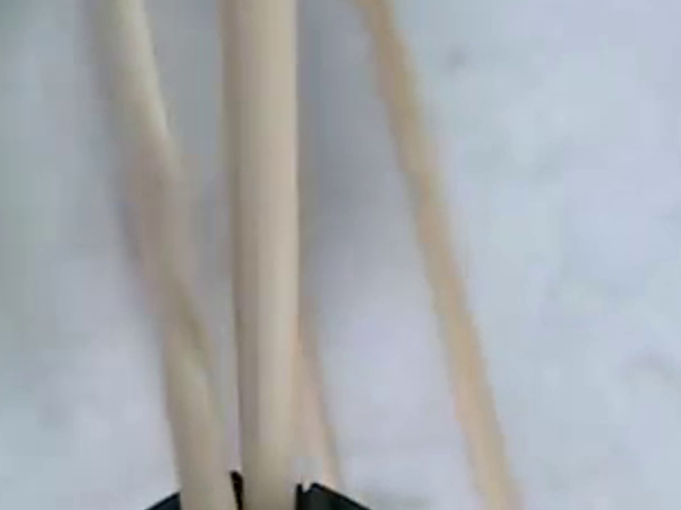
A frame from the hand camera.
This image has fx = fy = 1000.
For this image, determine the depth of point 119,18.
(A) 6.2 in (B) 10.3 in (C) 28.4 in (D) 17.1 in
(A) 6.2 in
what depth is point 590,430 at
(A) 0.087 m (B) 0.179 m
(B) 0.179 m
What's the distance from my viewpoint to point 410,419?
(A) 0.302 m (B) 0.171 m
(B) 0.171 m
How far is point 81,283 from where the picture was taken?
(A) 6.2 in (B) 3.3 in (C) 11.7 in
(A) 6.2 in
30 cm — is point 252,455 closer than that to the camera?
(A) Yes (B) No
(A) Yes
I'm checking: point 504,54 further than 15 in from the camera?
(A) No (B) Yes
(A) No
